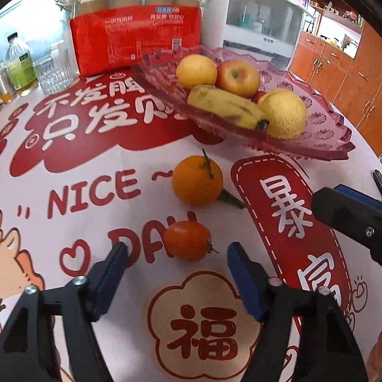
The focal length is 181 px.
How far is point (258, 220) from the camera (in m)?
0.14
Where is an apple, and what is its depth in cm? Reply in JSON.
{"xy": [237, 78], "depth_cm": 18.9}
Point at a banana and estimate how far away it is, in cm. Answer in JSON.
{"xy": [223, 106], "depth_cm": 11.6}
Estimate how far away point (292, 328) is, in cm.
9.5
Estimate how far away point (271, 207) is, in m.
0.15
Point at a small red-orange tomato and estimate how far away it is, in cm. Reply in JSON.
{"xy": [186, 241], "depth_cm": 11.1}
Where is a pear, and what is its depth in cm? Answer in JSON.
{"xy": [285, 114], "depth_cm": 15.0}
